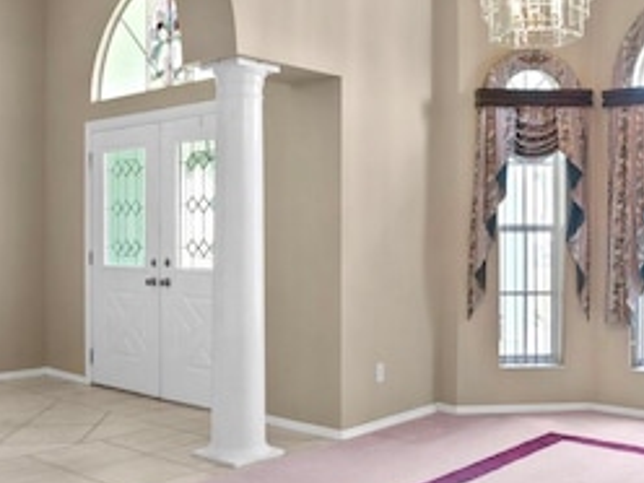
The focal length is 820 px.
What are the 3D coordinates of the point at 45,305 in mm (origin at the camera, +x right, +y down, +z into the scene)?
(-2623, 607, 8056)

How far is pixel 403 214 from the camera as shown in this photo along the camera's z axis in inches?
230

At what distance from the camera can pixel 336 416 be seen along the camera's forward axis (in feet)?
17.6

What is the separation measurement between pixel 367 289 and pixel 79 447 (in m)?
2.08

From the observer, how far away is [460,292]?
5.99 metres

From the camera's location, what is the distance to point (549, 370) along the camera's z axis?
19.8 ft

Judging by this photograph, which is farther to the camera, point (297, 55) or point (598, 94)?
point (598, 94)

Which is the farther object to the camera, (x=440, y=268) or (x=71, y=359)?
(x=71, y=359)

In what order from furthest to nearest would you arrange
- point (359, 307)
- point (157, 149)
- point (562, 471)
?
point (157, 149), point (359, 307), point (562, 471)

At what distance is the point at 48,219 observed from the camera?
8.07 m

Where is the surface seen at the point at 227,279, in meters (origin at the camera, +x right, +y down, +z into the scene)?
(-0.55, 0.22, 4.94)

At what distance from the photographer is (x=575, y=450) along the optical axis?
16.1ft

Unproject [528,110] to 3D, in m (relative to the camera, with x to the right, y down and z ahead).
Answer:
(1.51, -0.95, 5.88)

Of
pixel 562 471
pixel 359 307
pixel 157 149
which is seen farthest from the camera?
pixel 157 149

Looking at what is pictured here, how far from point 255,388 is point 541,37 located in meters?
2.57

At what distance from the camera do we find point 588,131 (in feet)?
19.4

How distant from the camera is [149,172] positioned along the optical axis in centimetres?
697

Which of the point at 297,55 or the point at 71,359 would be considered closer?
the point at 297,55

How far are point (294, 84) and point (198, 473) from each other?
8.51 feet

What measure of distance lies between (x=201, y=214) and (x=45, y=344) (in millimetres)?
2571

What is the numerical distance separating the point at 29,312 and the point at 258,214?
3914mm

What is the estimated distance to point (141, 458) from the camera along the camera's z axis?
5.00 metres

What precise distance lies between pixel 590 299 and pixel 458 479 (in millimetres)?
2112
